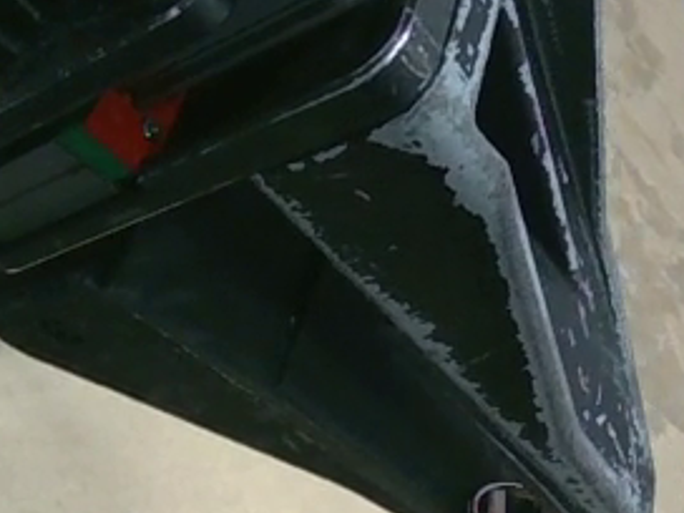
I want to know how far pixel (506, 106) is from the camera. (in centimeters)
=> around 13.0 centimeters
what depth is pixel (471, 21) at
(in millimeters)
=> around 102 millimeters
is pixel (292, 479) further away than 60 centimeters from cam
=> no
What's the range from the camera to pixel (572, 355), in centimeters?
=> around 13.2 centimeters
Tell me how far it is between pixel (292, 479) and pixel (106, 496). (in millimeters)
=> around 69 millimeters
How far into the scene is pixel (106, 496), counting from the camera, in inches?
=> around 13.9 inches
